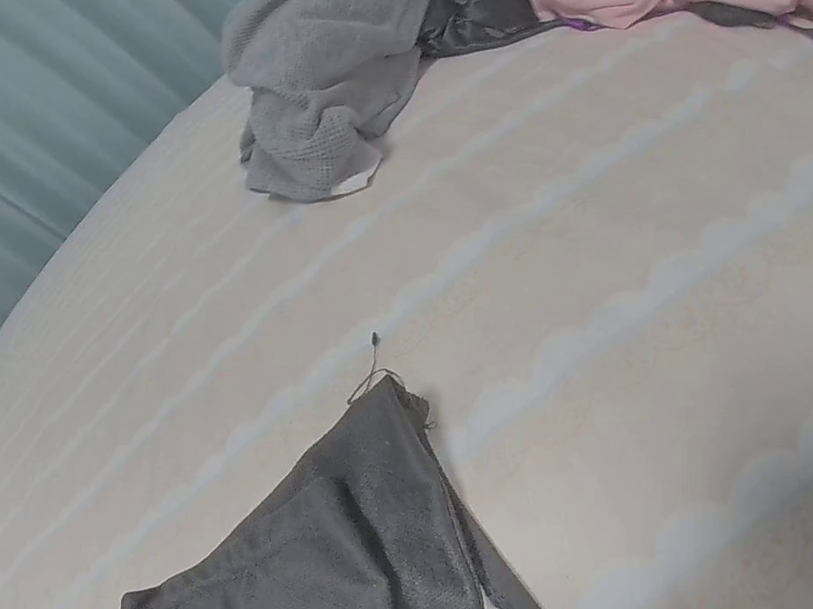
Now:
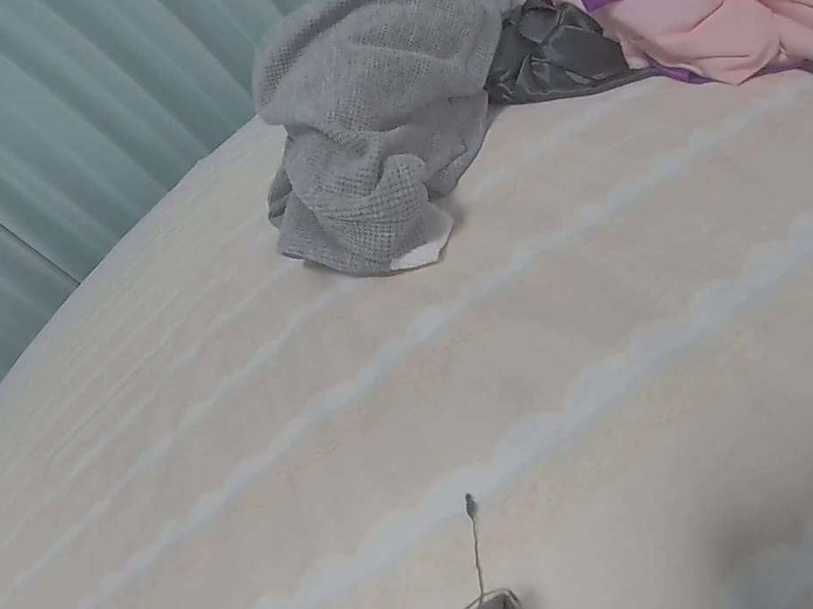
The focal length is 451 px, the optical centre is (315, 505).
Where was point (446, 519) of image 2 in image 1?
[359, 350]
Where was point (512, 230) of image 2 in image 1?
[422, 158]
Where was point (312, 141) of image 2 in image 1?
[268, 99]
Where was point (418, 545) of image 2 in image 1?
[340, 369]
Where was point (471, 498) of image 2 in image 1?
[376, 335]
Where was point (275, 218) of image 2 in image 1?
[244, 163]
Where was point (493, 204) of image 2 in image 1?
[413, 140]
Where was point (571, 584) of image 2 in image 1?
[434, 372]
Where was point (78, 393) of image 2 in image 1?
[81, 329]
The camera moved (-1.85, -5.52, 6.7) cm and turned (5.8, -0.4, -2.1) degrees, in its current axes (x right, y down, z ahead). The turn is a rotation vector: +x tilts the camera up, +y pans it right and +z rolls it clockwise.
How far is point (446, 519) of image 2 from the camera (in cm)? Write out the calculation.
Same point in image 1: (359, 350)
Lens distortion: small
With the camera's turn undone = (359, 350) rotated by (-5.8, 0.4, 2.1) degrees = (366, 401)
Disparity in y = 401 - 519 = -118 px
Pixels from centre = 401 - 505 = -104 px
Depth = (focal length * move down - pixels from centre * move ahead) / disparity = (451 * (-5.52) - (-104) * 6.7) / (-118) = (-2489.52 - (-696.8)) / (-118) = -1792.72 / (-118) = 15.2 cm
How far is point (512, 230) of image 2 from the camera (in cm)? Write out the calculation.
Same point in image 1: (422, 158)
Lens distortion: too large to triangulate
Depth by eye: about 18.0 cm
